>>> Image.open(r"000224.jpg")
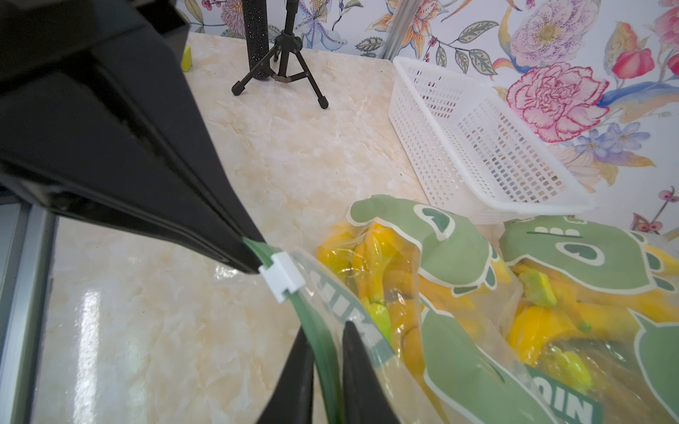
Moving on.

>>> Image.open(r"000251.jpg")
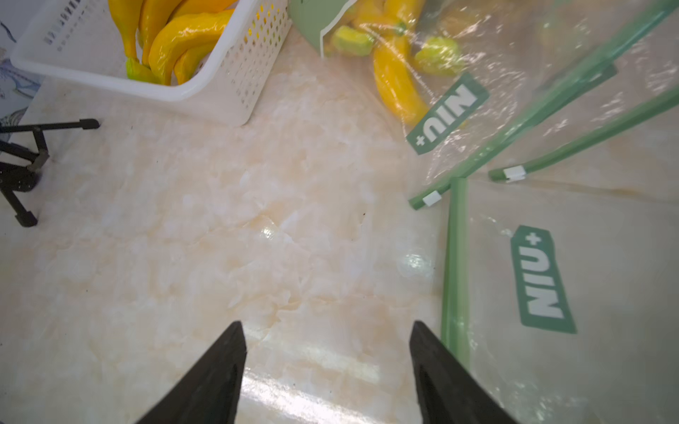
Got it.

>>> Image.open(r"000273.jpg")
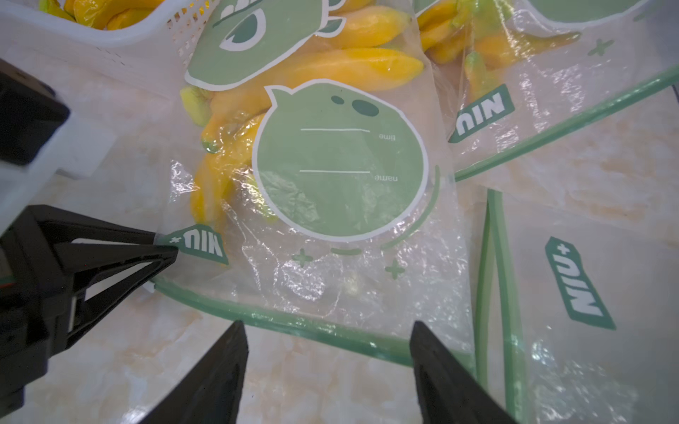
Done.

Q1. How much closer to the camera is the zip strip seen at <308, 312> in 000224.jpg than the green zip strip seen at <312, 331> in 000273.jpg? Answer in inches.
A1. 4.4 in

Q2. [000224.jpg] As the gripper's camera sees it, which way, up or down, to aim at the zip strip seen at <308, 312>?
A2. up

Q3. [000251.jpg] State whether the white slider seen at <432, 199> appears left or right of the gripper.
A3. right

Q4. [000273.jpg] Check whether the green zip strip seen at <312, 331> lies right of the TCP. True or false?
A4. false

